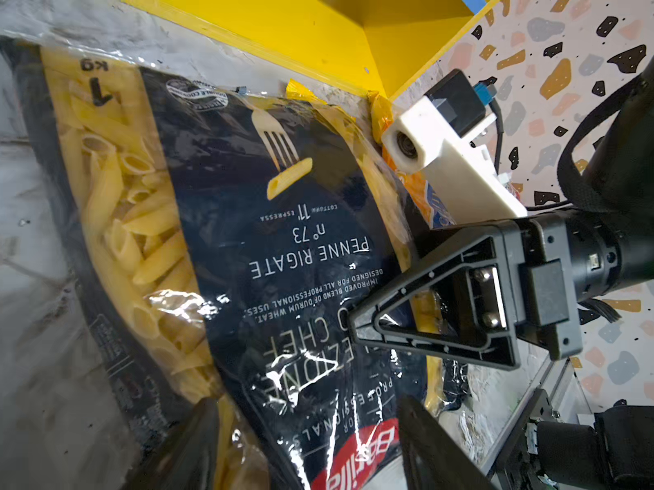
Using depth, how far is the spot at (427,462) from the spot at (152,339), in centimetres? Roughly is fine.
about 10 cm
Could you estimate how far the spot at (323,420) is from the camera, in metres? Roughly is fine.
about 0.12 m
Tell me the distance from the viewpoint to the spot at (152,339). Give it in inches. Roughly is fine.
about 4 in
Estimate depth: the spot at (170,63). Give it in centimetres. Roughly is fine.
about 21 cm
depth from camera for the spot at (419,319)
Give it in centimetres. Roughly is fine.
about 17 cm
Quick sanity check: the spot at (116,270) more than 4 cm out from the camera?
yes
